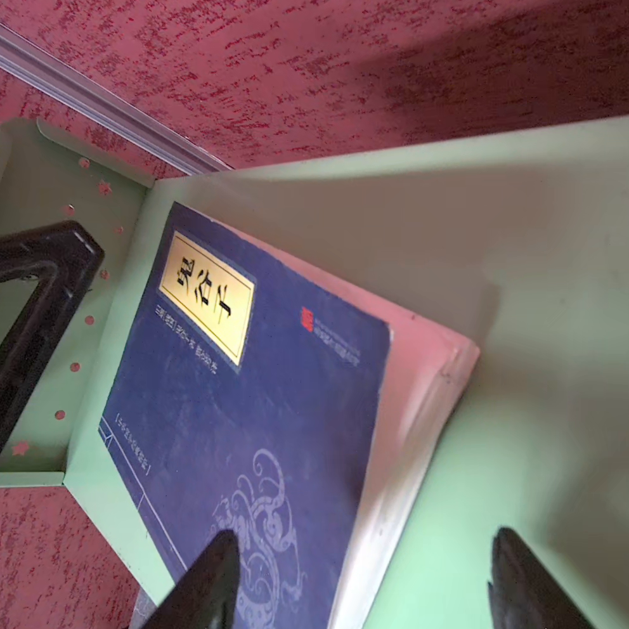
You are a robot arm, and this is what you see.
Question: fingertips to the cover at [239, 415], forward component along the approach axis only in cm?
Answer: 5.4 centimetres.

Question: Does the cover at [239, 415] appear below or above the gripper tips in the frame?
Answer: Above.

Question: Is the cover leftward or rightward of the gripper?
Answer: Left.

